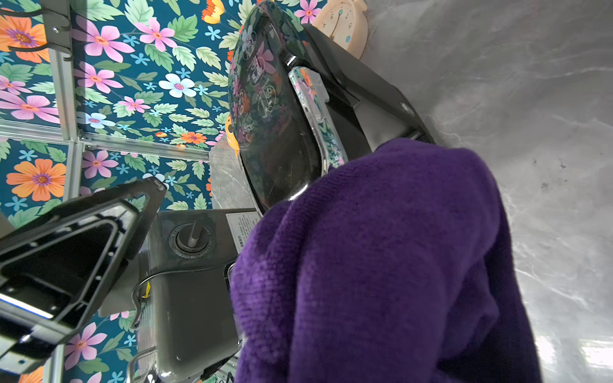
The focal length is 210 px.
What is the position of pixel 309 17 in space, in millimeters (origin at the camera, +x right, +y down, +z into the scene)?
(-17, -366, 499)

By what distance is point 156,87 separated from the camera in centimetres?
60.8

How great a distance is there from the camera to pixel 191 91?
641mm

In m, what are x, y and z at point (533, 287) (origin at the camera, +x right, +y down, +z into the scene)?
(0.233, 0.103, 0.231)

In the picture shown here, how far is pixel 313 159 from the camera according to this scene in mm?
137

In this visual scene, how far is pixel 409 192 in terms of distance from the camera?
0.060m

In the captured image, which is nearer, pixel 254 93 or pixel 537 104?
pixel 254 93

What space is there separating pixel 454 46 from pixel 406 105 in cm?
9.5

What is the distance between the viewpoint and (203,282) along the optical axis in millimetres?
294

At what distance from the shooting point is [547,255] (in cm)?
22.5

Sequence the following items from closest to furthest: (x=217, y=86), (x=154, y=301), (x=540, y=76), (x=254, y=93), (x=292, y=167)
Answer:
(x=292, y=167) < (x=254, y=93) < (x=540, y=76) < (x=154, y=301) < (x=217, y=86)

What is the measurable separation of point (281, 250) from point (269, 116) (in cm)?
12.6

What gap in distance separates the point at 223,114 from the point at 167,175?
35.1cm

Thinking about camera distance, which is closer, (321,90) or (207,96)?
(321,90)

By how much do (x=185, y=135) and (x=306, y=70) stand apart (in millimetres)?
851

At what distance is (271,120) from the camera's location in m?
0.162

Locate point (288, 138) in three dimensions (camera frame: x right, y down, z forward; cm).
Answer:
(-1.9, -3.1, 14.9)

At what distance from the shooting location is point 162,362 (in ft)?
0.765

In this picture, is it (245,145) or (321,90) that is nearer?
(321,90)

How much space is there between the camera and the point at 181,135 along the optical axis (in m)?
0.827

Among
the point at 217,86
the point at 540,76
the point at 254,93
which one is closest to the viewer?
the point at 254,93

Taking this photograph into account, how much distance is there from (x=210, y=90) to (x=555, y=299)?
808 mm

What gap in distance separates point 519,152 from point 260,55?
289 millimetres
